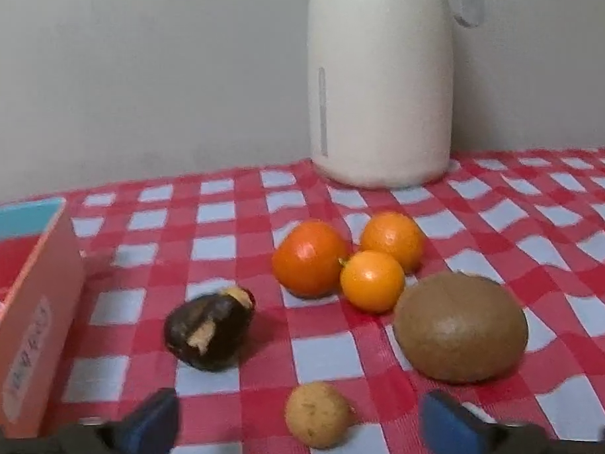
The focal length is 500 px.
Query: After a left-right flip of the image, is the kiwi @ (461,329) to the left or right of the small tan round fruit @ (318,413)?
Result: left
Query: Standing equally far from each, which of the kiwi or the small tan round fruit @ (318,413) would call for the shorter focal length to fill the shot?
Result: the kiwi
Query: A puck slides from the kiwi horizontally toward the right border of the image. Will it go over the image's central vertical line?
Result: no
Query: If every pixel's y is replaced by the image height minus y, which side of the orange fruit @ (373,278) does the dark wrinkled fruit @ (203,333) land on, right or left?
Result: left
Query: In a smallest-to-largest lineup, would putting the small tan round fruit @ (318,413) before the kiwi be a mistake?
Result: no
Query: From the viewpoint of someone standing in front of the camera but facing away from the lens, on which side, right or left, does the small tan round fruit @ (318,413) sit relative to the dark wrinkled fruit @ (203,333)?
Result: right
